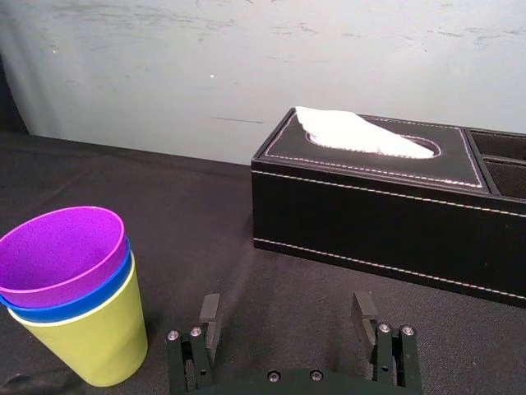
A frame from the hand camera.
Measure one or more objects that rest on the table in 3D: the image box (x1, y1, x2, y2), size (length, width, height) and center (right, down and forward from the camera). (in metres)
- yellow plastic cup: [8, 254, 148, 387], [0.058, 0.018, 0.081], [-0.091, 0.088, 0.188] m

